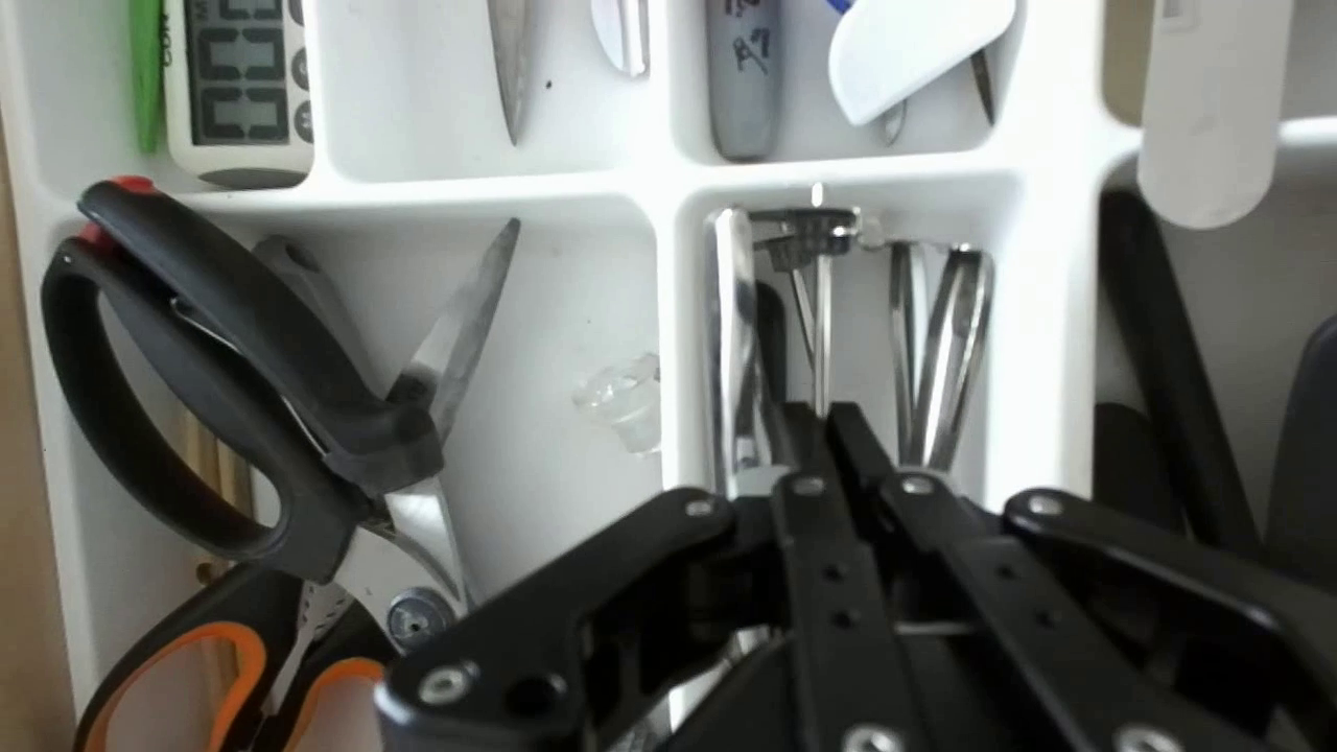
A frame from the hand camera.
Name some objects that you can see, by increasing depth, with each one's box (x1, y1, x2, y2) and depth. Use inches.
white plastic scraper: [1137, 0, 1293, 229]; 6.5 in
white drawer organizer: [0, 0, 1337, 707]; 7.6 in
black handled scissors: [42, 182, 519, 752]; 7.8 in
gray marker: [706, 0, 782, 161]; 8.2 in
metal knife blade: [386, 218, 521, 443]; 8.7 in
clear plastic piece: [572, 353, 660, 456]; 8.8 in
white digital timer: [163, 0, 313, 188]; 9.2 in
green plastic stick: [130, 0, 164, 155]; 9.3 in

